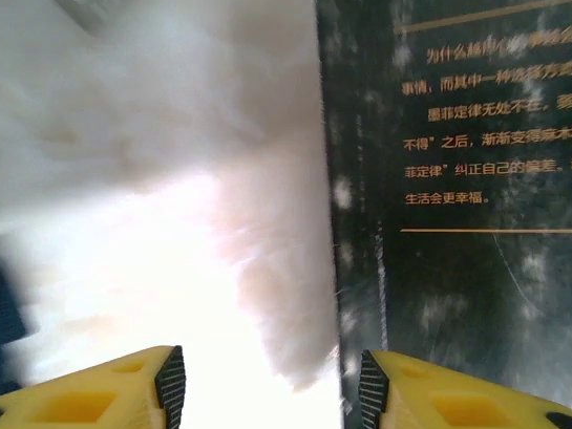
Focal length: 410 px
Query: What's the depth of pixel (100, 57) in this frame? Measure in cm. Number only.
Result: 14.6
Query: camera to pixel (87, 307) distance pls
Measure in cm. Number only.
Result: 15.4
Query: please estimate depth for pixel (249, 2)
Measure in cm. Number only.
Result: 16.1
Query: Compute the depth of pixel (115, 399) in camera coordinates. Measure in cm. Number only.
Result: 6.7
